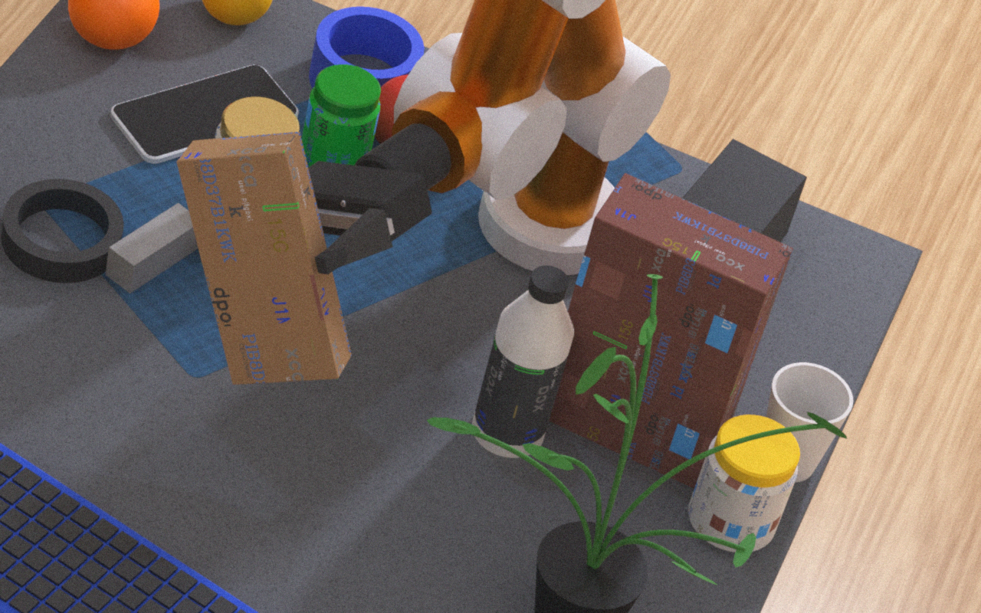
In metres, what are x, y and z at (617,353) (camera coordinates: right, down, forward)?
(0.102, 0.038, 2.379)

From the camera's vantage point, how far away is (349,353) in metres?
2.257

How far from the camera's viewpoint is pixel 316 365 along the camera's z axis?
87.73 inches

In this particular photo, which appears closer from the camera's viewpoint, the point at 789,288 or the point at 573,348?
the point at 573,348

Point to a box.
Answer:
[691, 329]

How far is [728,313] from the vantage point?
230.3cm

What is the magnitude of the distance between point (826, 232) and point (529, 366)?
1.483 ft

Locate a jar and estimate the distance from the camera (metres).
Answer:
[341,115], 2.542 metres

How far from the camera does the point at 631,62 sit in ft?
8.065

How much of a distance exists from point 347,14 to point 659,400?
53.5cm

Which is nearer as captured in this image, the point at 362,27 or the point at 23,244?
the point at 23,244

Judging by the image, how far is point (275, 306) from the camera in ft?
7.260

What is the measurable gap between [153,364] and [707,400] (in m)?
0.452

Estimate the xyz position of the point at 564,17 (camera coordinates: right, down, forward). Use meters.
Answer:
(0.057, -0.225, 2.306)

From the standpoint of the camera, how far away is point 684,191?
2693mm

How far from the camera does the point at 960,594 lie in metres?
3.278

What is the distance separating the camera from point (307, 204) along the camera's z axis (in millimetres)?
2189

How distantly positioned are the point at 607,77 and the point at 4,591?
0.649m
